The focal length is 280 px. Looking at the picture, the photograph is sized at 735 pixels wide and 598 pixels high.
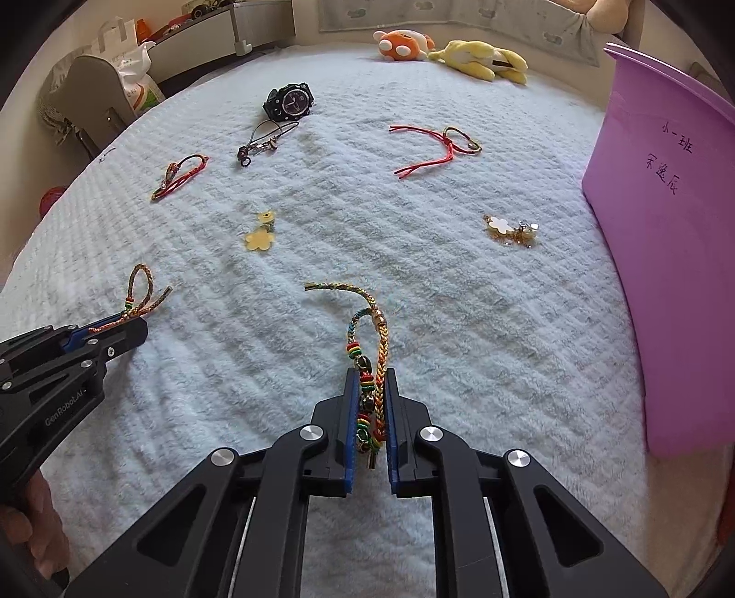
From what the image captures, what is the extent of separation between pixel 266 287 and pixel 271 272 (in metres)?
0.011

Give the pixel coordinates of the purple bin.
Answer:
(666,230)

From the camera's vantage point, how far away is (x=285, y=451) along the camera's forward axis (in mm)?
69

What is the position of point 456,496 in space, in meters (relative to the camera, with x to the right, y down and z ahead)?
(0.020, 0.042, 0.054)

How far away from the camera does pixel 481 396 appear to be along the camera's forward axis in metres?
0.129

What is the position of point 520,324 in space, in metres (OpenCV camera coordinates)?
(0.087, 0.006, 0.146)

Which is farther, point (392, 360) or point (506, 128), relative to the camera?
point (506, 128)

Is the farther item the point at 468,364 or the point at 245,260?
the point at 245,260

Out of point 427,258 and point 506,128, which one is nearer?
point 427,258

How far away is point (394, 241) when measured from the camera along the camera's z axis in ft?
0.577

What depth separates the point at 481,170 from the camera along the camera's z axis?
0.740 feet

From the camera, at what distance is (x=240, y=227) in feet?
0.607

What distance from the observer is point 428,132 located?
260 millimetres

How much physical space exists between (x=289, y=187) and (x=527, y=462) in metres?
0.233

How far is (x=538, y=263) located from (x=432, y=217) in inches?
3.27

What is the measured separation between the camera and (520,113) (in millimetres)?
339

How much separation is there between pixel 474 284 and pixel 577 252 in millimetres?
114

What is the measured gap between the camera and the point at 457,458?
0.219 feet
